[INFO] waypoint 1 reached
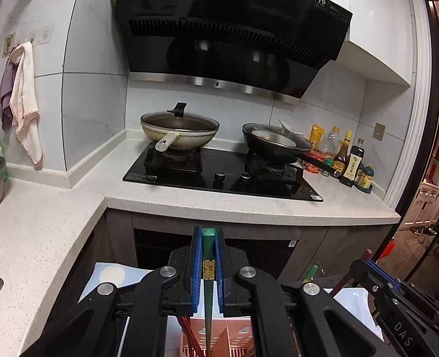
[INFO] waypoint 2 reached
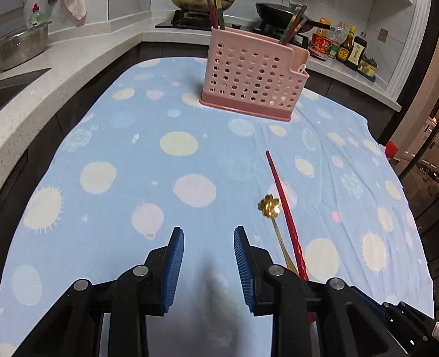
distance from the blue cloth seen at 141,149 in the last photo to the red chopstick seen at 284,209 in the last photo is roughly 201 millimetres
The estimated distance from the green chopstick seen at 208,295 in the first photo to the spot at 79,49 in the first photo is 692 millimetres.
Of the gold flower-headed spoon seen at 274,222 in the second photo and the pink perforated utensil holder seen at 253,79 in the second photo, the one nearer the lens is the gold flower-headed spoon.
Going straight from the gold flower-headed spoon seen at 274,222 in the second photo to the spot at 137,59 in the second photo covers 718 millimetres.
